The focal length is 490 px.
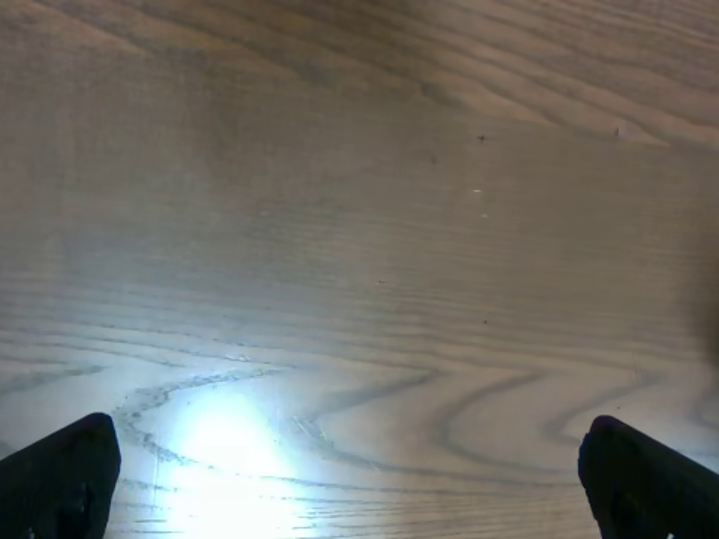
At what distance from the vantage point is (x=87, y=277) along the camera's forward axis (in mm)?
274

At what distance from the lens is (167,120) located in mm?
277

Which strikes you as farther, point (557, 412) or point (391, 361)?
point (557, 412)

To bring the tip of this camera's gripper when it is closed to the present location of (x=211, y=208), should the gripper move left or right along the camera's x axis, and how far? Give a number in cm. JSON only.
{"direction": "left", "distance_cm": 8.5}

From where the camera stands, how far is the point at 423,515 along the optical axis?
0.35 metres

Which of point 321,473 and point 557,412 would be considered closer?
point 321,473

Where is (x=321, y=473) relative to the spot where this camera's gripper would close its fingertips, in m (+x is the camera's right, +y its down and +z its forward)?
(-0.023, 0.104, 0.232)

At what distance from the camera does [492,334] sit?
35.1cm

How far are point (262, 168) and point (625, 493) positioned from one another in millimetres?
256

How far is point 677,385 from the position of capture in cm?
40.5

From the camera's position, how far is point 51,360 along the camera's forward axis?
0.27 meters

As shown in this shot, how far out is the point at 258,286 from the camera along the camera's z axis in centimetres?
30.2

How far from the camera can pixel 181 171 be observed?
0.925 ft

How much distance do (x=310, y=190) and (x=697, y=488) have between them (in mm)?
261

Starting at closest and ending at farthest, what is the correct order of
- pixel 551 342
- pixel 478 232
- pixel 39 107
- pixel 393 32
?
1. pixel 39 107
2. pixel 393 32
3. pixel 478 232
4. pixel 551 342

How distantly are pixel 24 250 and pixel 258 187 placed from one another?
0.13 m

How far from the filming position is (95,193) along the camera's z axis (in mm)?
270

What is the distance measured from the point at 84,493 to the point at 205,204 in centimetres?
22.0

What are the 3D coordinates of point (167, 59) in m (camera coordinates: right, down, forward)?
(-0.110, -0.120, 0.273)

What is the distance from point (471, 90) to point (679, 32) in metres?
0.18

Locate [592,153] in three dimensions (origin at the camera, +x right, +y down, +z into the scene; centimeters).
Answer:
(17.0, -8.5, 35.8)

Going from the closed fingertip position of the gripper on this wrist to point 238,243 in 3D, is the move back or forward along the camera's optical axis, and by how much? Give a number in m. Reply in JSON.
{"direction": "forward", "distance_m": 0.201}

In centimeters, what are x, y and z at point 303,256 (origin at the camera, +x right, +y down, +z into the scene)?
(-3.6, -0.8, 30.8)

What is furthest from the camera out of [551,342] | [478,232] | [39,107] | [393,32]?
[551,342]

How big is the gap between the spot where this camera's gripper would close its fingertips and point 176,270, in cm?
22.2

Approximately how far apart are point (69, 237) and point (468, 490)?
0.32m
